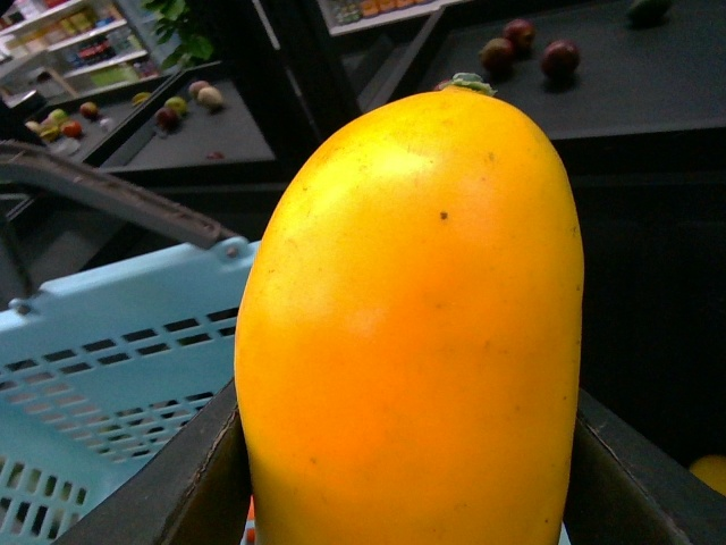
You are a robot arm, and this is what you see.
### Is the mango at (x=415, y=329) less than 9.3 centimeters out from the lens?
Yes

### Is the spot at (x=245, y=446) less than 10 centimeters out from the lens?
Yes

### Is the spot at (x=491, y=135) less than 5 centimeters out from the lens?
No

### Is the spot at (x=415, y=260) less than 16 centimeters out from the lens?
Yes

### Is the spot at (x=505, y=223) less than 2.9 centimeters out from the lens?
No

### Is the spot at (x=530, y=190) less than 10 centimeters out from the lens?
Yes

